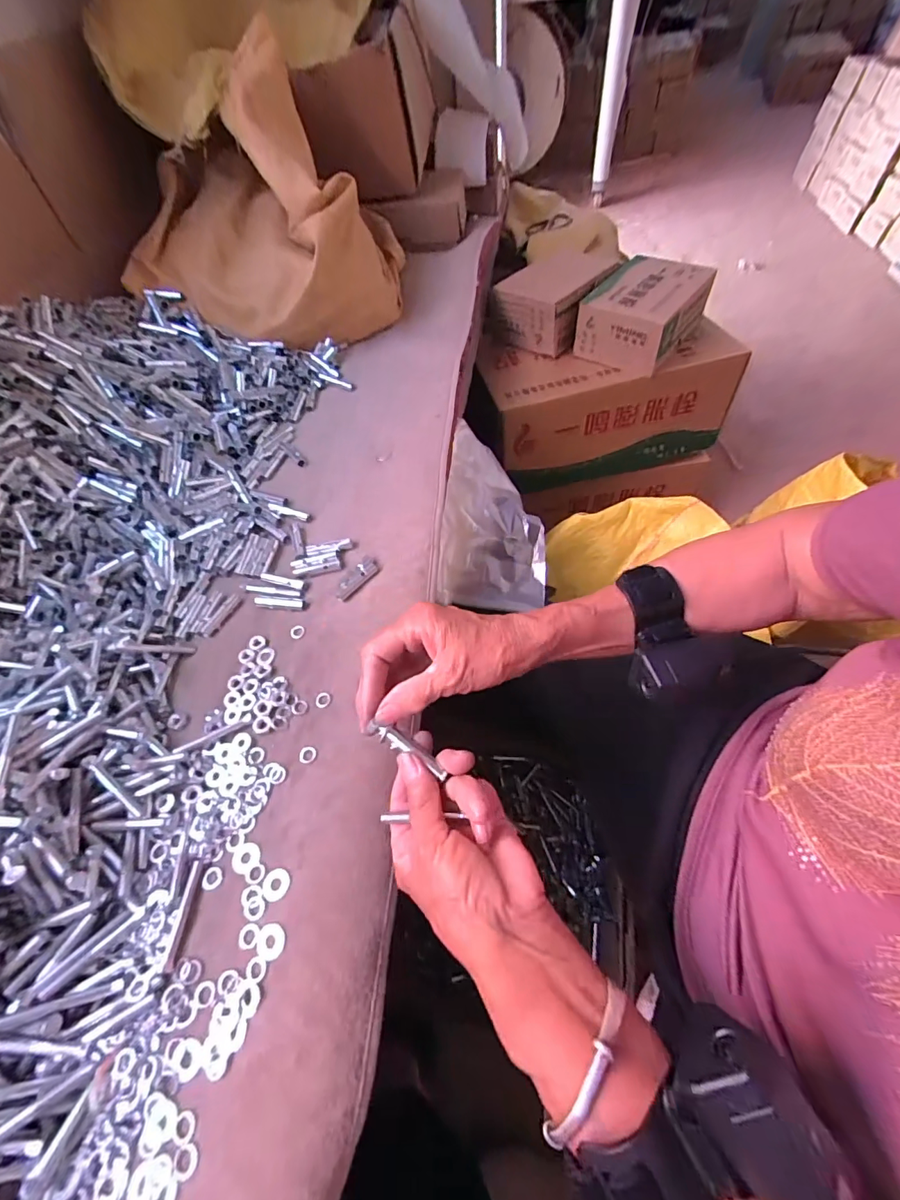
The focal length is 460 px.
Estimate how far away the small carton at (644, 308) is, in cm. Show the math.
Edge pixels: (658, 258), (620, 371)
Real span ≈ 18.3 cm
Apparent span = √((658 − 620)² + (371 − 258)²) = 119 px
Distance from the camera = focal length × real span ÷ apparent span = 460 × 18.3 ÷ 119 = 70.7 cm
